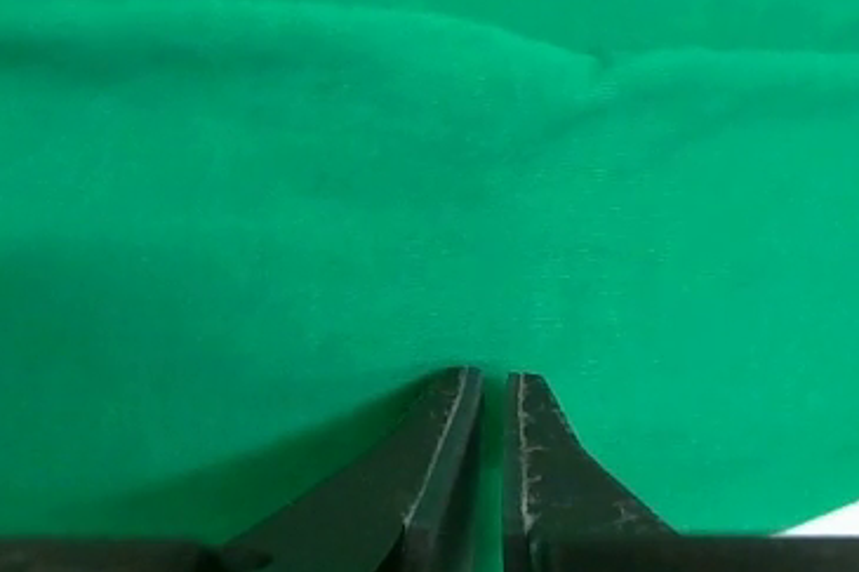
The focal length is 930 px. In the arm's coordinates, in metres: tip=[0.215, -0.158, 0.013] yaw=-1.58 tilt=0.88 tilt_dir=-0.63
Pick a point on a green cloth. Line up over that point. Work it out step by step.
Green cloth: pixel (542, 69)
Spot straight below the gripper: (446, 371)
Gap right in the image ≈ 0.018 m
Gap up in the image ≈ 0.051 m
Image right, in the arm's axes = (cos(yaw), sin(yaw)) = (cos(-1.58), sin(-1.58)) = (-0.009, -1.000)
Image up, in the arm's axes = (-sin(yaw), cos(yaw)) = (1.000, -0.009)
Move = gap right × image right + gap up × image up = 0.018 × (-0.009, -1.000) + 0.051 × (1.000, -0.009) = (0.051, -0.018) m
Goal = tip + move = (0.215, -0.158) + (0.051, -0.018) = (0.266, -0.176) m
Length of the move = √(0.051² + (-0.018)²) = 0.054 m
Lined up to begin with (within 0.02 m)? 0.054 ≥ 0.02, so no
